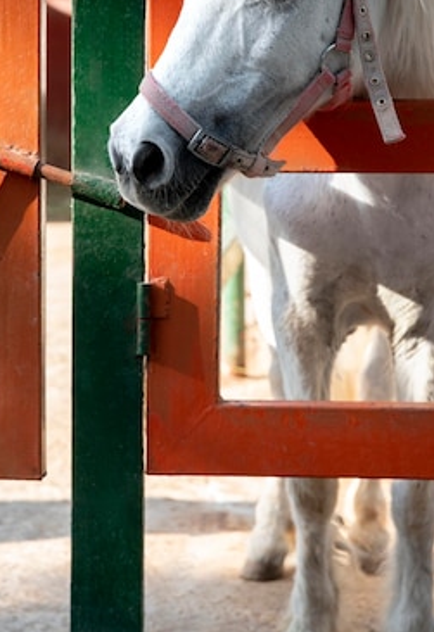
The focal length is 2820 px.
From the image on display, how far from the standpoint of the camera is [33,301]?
4.63m

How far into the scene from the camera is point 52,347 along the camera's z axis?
10.9 metres

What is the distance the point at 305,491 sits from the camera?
5873 mm

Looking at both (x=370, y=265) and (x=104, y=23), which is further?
(x=370, y=265)

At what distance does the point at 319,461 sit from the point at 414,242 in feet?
2.70

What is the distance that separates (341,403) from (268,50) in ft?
2.58

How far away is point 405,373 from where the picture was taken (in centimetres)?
561

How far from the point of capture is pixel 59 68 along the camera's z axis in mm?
19946

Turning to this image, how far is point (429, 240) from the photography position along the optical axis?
5.33 metres

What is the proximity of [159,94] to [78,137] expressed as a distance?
611 millimetres

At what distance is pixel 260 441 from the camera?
4.63m

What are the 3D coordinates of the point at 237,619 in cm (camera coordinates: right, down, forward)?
(5, 70, 653)

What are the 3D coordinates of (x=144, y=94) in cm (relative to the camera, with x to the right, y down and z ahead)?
(-10, -32, 400)

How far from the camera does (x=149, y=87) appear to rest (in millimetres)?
3986

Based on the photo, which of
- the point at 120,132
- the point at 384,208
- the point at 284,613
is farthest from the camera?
the point at 284,613

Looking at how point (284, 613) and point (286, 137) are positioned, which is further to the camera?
point (284, 613)

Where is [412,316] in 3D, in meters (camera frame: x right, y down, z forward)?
(0.38, 0.00, 5.52)

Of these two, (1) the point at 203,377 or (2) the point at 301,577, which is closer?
(1) the point at 203,377

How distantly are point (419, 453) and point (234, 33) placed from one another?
92cm

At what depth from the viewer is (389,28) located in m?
4.76

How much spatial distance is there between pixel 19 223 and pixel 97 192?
14cm

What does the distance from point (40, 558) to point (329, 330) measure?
5.99 ft

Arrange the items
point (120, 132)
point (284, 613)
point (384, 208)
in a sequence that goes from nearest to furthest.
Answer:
point (120, 132), point (384, 208), point (284, 613)
